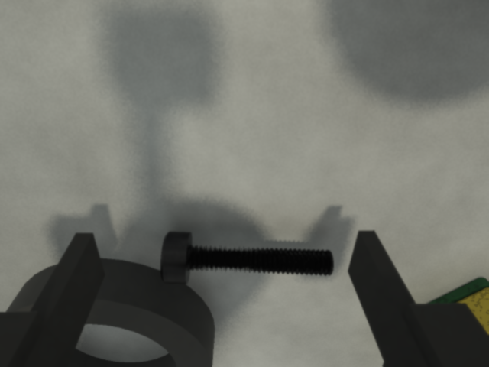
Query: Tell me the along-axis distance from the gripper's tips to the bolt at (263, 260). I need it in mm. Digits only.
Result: 12
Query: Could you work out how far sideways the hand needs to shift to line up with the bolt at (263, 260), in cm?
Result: 1.5 to the right
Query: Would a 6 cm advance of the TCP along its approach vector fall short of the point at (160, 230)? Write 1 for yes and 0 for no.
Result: 0
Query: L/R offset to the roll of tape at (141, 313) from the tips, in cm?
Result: 4.0 to the left
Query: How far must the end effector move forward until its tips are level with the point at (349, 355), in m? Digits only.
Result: 0.025
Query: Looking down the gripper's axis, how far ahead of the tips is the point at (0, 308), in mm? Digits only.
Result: 31
